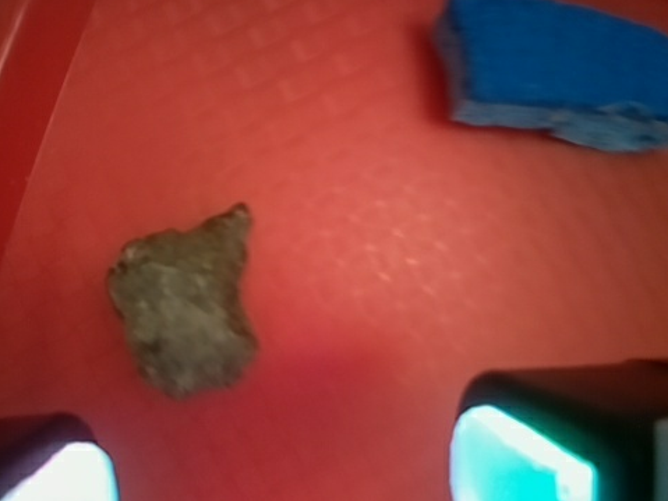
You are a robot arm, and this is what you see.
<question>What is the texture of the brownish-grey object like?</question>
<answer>Rough and uneven</answer>
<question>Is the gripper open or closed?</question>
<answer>It is open</answer>
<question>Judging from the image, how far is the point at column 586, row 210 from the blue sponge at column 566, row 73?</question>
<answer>3.7 cm.</answer>
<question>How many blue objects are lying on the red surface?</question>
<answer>There is one blue object on the red surface.</answer>
